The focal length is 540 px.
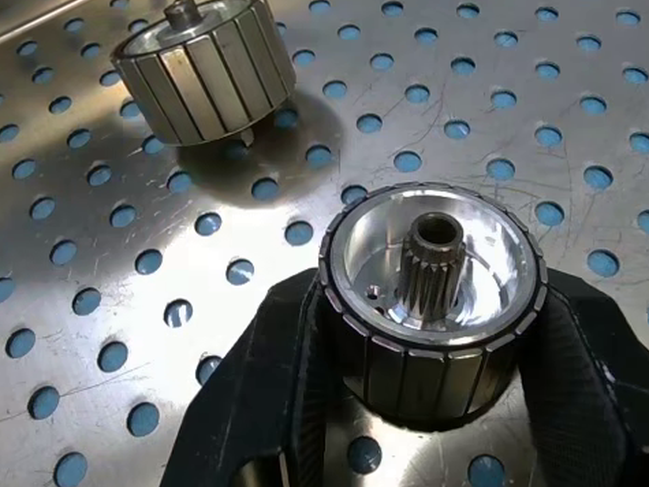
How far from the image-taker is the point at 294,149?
0.464 feet

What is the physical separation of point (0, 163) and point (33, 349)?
6.1 centimetres

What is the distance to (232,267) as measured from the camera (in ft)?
0.411

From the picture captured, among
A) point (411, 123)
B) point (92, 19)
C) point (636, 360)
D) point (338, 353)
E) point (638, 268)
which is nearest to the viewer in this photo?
point (636, 360)

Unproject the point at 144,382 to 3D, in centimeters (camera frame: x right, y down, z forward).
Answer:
(-3.7, 2.8, 11.2)

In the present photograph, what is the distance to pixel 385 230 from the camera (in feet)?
0.315

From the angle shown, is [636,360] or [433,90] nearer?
[636,360]

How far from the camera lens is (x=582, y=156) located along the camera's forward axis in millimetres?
130

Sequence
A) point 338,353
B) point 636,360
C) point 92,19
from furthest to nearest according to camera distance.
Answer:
point 92,19
point 338,353
point 636,360

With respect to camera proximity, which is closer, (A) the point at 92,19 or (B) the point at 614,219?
(B) the point at 614,219

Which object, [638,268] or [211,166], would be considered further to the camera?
[211,166]

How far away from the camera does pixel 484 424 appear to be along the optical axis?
0.318 ft

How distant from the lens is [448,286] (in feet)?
0.280

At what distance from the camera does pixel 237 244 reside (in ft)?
0.421

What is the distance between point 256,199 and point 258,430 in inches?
3.14

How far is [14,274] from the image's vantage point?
130 mm

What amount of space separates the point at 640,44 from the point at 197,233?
134 millimetres

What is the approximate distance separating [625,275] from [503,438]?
47mm

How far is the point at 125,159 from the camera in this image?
14.6 centimetres

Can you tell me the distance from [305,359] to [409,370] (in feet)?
0.069

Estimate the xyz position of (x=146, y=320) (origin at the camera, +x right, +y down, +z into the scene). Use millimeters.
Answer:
(-39, 17, 120)

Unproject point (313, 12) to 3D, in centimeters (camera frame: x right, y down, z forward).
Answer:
(-0.3, -7.3, 16.9)
